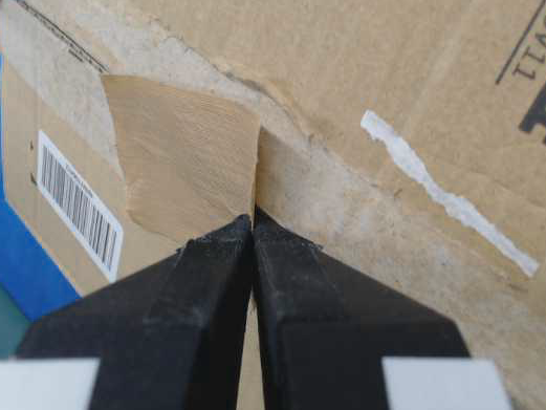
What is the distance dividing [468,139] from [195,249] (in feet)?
0.173

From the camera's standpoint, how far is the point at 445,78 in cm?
12.2

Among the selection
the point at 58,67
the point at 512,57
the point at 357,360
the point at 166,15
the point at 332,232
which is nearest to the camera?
the point at 357,360

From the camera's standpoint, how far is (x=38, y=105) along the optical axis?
0.802ft

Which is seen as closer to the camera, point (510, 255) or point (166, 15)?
point (510, 255)

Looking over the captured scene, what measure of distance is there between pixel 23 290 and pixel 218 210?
408 mm

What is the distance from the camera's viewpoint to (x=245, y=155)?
171 millimetres

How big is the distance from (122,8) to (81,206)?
0.080 meters

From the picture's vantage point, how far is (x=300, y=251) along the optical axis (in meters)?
0.121

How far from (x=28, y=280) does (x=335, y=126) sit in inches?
17.33

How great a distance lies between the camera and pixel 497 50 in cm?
11.5

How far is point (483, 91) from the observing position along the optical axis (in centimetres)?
11.7

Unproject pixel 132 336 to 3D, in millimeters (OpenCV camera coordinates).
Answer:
(-15, 14, 72)

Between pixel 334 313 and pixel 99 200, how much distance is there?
0.532ft

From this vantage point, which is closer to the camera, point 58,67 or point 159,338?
point 159,338

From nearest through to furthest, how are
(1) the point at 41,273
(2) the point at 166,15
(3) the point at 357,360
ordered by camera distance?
1. (3) the point at 357,360
2. (2) the point at 166,15
3. (1) the point at 41,273

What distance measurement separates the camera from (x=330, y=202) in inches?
5.71

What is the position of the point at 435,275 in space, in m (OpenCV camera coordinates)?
(0.031, 0.013, 0.128)

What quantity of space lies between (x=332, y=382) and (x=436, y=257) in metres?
0.066

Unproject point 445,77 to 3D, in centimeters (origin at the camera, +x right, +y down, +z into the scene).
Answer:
(3.1, -2.3, 12.2)

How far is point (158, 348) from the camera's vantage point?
7.0cm

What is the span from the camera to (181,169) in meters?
0.183
